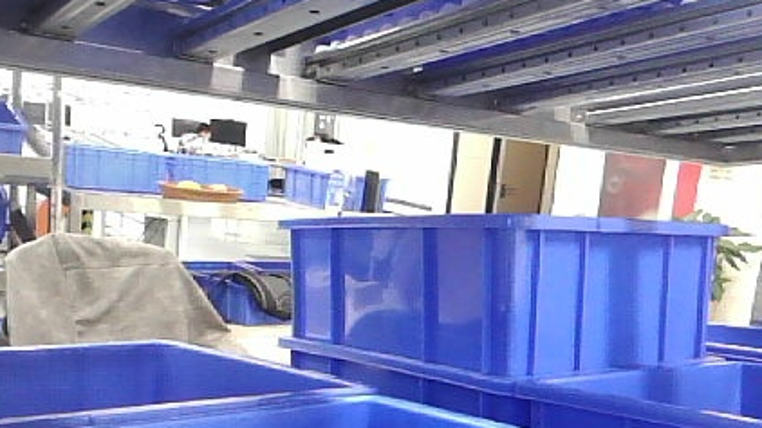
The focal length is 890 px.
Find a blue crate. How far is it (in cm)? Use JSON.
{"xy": [497, 295], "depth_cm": 82.6}
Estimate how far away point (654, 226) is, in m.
0.942
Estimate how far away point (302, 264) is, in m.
1.115
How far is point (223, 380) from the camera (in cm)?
85.6
